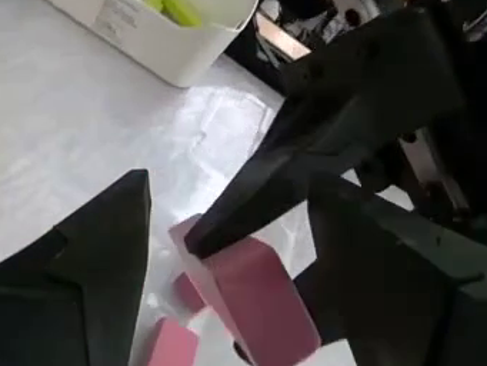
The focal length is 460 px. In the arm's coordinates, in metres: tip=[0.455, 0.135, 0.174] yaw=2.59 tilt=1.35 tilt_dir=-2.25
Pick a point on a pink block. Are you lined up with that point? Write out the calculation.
Pink block: pixel (260, 290)
Going straight down, the gripper lands at: (200, 224)
Gap right in the image ≈ 0.014 m
Gap up in the image ≈ -0.016 m
Image right, in the arm's axes = (cos(yaw), sin(yaw)) = (cos(2.59), sin(2.59)) = (-0.852, 0.524)
Image up, in the arm's axes = (-sin(yaw), cos(yaw)) = (-0.524, -0.852)
Move = gap right × image right + gap up × image up = 0.014 × (-0.852, 0.524) + (-0.016) × (-0.524, -0.852) = (-0.004, 0.021) m
Goal = tip + move = (0.455, 0.135) + (-0.004, 0.021) = (0.451, 0.156) m
Distance to move = √((-0.004)² + 0.021²) = 0.021 m
Lined up (within 0.02 m)? 0.021 ≥ 0.02, so no
